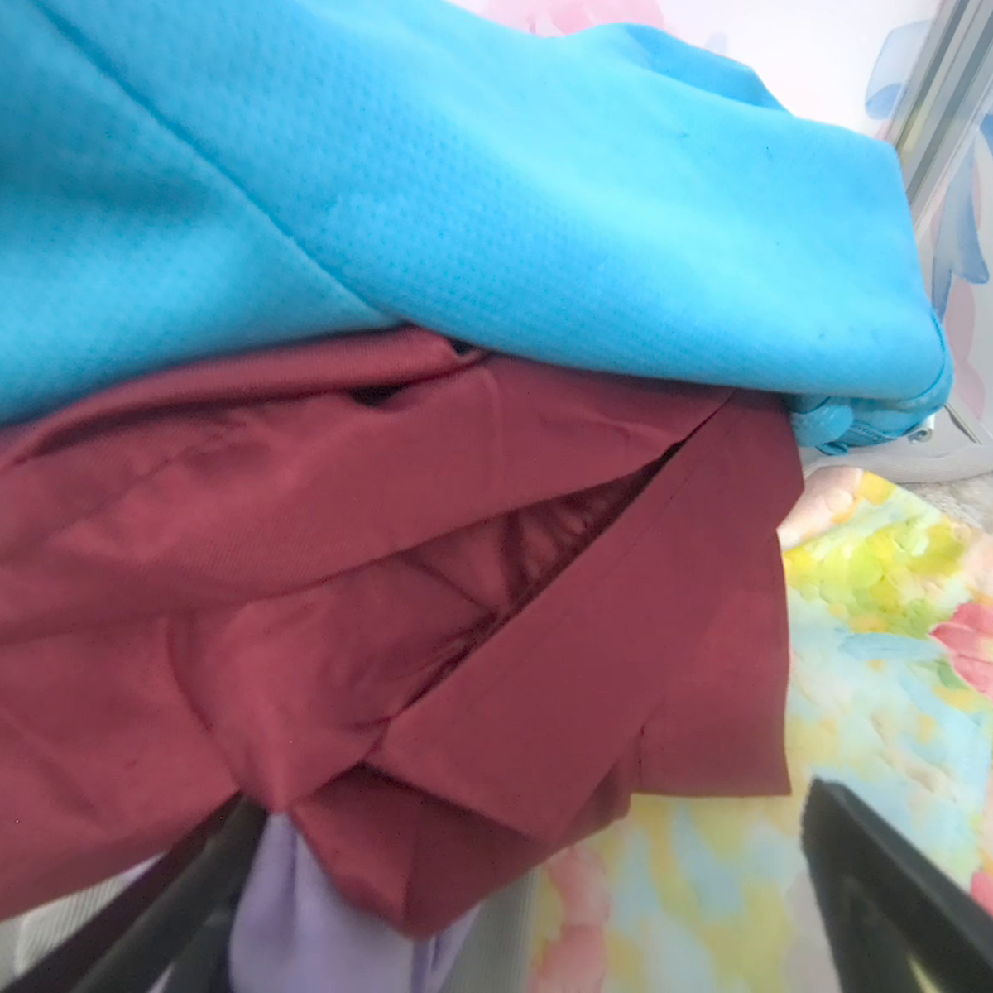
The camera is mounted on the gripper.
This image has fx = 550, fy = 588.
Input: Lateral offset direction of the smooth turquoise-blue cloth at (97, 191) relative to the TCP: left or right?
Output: Left
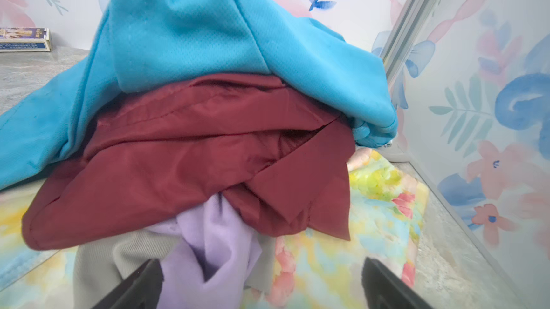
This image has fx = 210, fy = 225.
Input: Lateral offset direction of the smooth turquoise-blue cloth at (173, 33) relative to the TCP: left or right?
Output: Left
